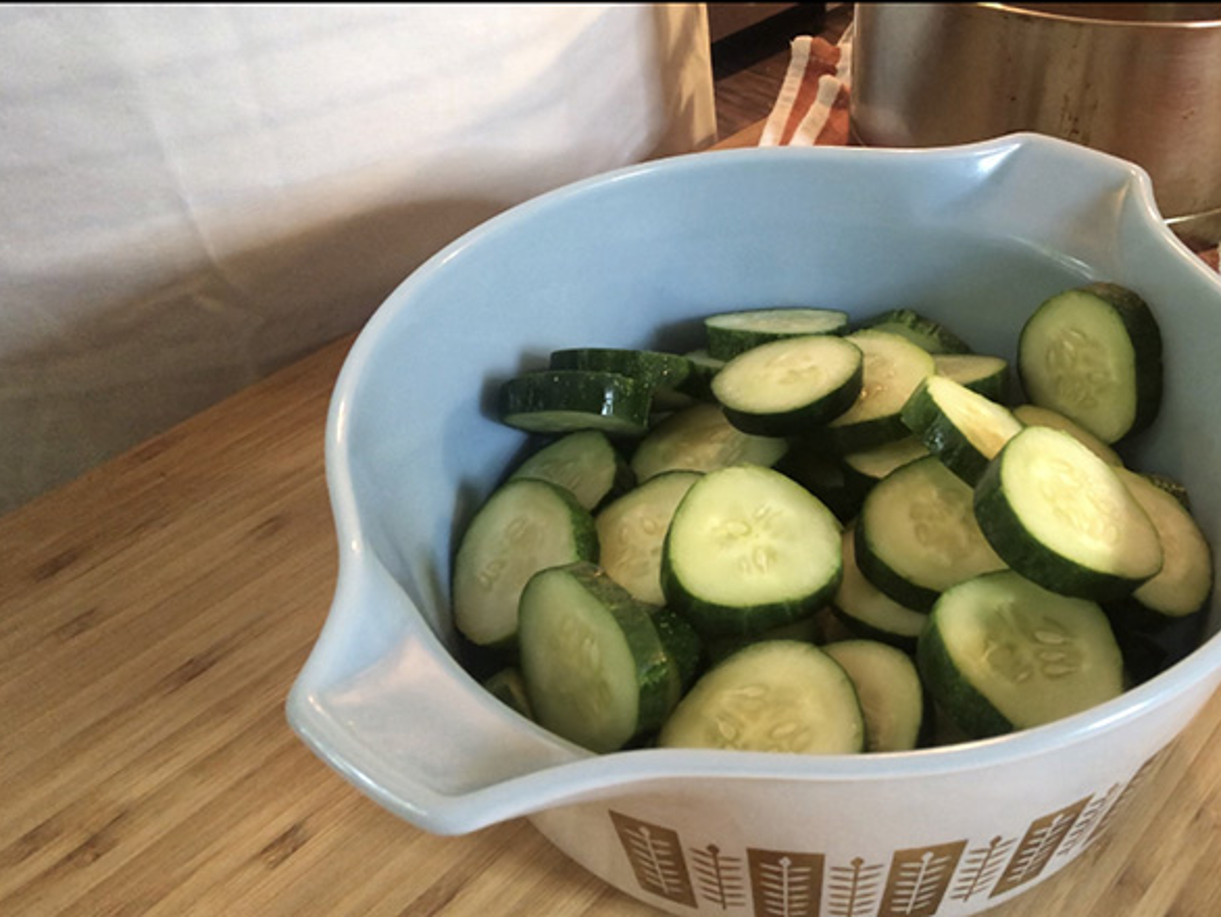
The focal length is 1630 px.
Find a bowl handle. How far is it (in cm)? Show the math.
Position in the image: (415, 715)
Edges: (324, 630), (526, 813)
Apparent size = √((526 − 324)² + (813 − 630)²) = 273 px
Real size ≈ 5.6 cm
Depth = focal length × real size / apparent size = 1630 × 5.6 / 273 = 33.4 cm
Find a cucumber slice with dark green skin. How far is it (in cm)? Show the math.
Position in the image: (1015, 655)
Edges: (917, 651), (1119, 659)
Apparent size = √((1119 − 917)² + (659 − 651)²) = 202 px
Real size ≈ 4.8 cm
Depth = focal length × real size / apparent size = 1630 × 4.8 / 202 = 38.7 cm
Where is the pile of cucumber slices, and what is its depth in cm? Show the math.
Position in the image: (834, 534)
Edges: (453, 572), (1184, 497)
Apparent size = √((1184 − 453)² + (572 − 497)²) = 735 px
Real size ≈ 19.0 cm
Depth = focal length × real size / apparent size = 1630 × 19.0 / 735 = 42.1 cm
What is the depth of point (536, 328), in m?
0.474
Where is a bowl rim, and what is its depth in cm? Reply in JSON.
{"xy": [796, 767], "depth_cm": 31.1}
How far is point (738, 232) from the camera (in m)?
0.494
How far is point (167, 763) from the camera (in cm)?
42.9
